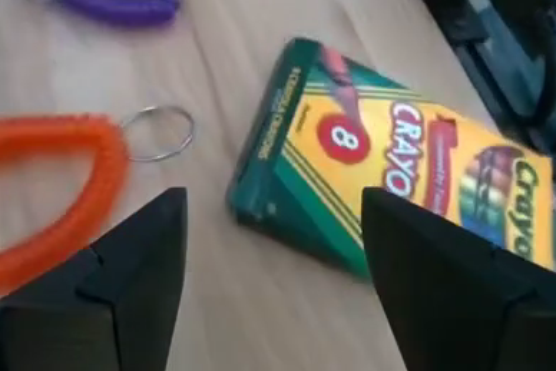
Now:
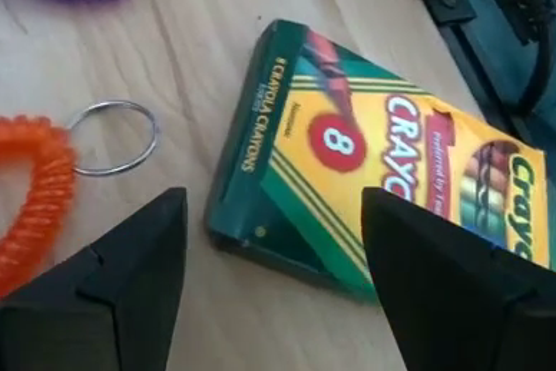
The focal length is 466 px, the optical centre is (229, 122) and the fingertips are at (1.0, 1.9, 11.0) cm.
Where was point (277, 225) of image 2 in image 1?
[286, 204]
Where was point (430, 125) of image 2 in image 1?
[433, 129]
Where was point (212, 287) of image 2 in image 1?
[233, 255]
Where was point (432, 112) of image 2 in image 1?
[435, 118]
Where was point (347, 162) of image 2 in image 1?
[352, 156]
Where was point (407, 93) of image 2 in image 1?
[413, 101]
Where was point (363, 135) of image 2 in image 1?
[368, 134]
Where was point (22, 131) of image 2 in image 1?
[86, 126]
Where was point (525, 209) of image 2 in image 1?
[527, 208]
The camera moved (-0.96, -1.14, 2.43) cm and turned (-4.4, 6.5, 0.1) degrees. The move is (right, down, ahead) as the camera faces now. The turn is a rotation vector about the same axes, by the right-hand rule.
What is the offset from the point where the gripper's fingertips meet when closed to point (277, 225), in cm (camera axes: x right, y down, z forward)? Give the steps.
Match in image 1: (286, 204)
Lens distortion: small
With the camera's turn undone = (286, 204) rotated by (4.4, -6.5, -0.1) degrees = (233, 167)
Shift in y = 167 − 225 = -58 px
Pixels from centre = 167 − 122 = 45 px
Depth = (focal length × move down − pixels from centre × move ahead) / shift = (466 × (-1.14) − 45 × 2.43) / (-58) = (-531.24 − 109.35) / (-58) = -640.59 / (-58) = 11.0 cm
Right of the camera = (x − centre x) × depth / focal length = (277 − 229) × 11.0 / 466 = 1.1 cm
Down from the camera = (y − centre y) × depth / focal length = (225 − 122) × 11.0 / 466 = 2.4 cm
Offset = (right, down, depth) − fingertips = (1.1, 2.4, 11.0) − (1.0, 1.9, 11.0) = (0.1, 0.5, 0.0) cm
Between the fingers? yes
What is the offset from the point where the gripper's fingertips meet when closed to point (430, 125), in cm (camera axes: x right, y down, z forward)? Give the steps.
Match in image 1: (433, 129)
Lens distortion: small
With the camera's turn undone = (433, 129) rotated by (4.4, -6.5, -0.1) degrees = (373, 93)
Shift in x = 373 − 430 = -57 px
Pixels from centre = 373 − 229 = 144 px
Depth = (focal length × move right − pixels from centre × move ahead) / shift = (466 × (-0.96) − 144 × 2.43) / (-57) = (-447.36 − 349.92) / (-57) = -797.28 / (-57) = 14.0 cm
Right of the camera = (x − centre x) × depth / focal length = (430 − 229) × 14.0 / 466 = 6.0 cm
Down from the camera = (y − centre y) × depth / focal length = (125 − 122) × 14.0 / 466 = 0.1 cm
Offset = (right, down, depth) − fingertips = (6.0, 0.1, 14.0) − (1.0, 1.9, 11.0) = (5.0, -1.8, 3.0) cm
Between the fingers? no
